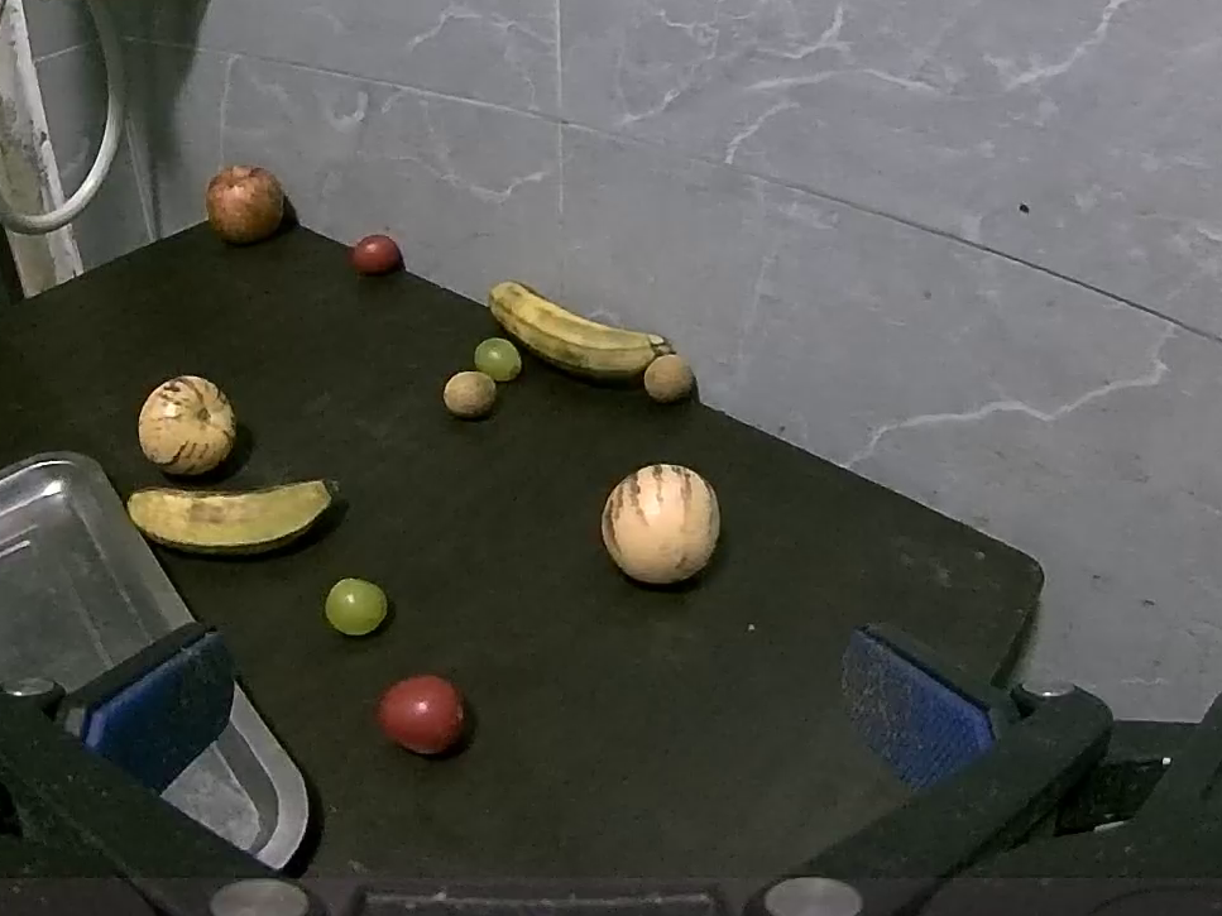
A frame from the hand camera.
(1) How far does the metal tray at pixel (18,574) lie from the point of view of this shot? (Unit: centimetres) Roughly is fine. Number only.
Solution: 43
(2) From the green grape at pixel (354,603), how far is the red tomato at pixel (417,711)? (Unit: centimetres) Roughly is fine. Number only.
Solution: 7
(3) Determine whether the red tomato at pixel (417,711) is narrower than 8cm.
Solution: Yes.
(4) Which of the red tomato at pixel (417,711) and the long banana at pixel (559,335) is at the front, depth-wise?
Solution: red tomato
